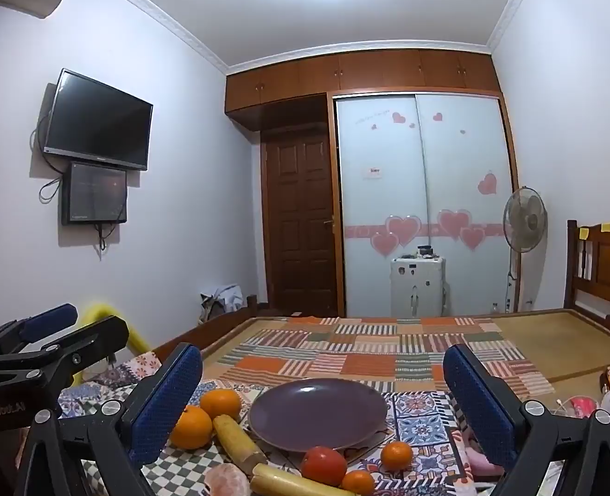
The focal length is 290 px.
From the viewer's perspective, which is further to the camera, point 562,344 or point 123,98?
point 123,98

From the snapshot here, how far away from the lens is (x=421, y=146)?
2098 mm

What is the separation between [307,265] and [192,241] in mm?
1319

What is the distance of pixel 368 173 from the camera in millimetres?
2245

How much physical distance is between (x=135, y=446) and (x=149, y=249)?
1808 millimetres

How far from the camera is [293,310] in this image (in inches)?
121.94

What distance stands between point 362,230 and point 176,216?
1434 millimetres

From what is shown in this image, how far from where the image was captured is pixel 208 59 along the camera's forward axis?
2.15 m

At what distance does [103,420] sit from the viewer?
0.06 metres

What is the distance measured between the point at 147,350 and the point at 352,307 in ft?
5.26

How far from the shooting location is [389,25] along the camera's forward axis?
1.81 m

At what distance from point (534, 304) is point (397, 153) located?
5.322ft

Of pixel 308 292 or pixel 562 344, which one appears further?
pixel 308 292

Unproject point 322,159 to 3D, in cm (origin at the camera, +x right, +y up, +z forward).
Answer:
(18.0, 93.1, 293.2)

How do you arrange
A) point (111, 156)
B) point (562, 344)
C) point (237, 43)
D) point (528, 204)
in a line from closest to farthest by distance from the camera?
point (562, 344), point (111, 156), point (528, 204), point (237, 43)

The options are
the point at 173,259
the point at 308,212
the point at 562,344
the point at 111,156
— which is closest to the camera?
the point at 562,344

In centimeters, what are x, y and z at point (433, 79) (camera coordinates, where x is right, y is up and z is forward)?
(107.8, 149.3, 200.0)

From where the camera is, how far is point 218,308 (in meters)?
2.08

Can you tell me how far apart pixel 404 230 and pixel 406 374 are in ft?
5.04

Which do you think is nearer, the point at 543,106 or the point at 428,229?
the point at 543,106

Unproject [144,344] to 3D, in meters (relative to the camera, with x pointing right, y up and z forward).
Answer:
(-0.969, -0.553, 1.457)

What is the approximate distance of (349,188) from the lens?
2297mm

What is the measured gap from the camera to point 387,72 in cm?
210.4
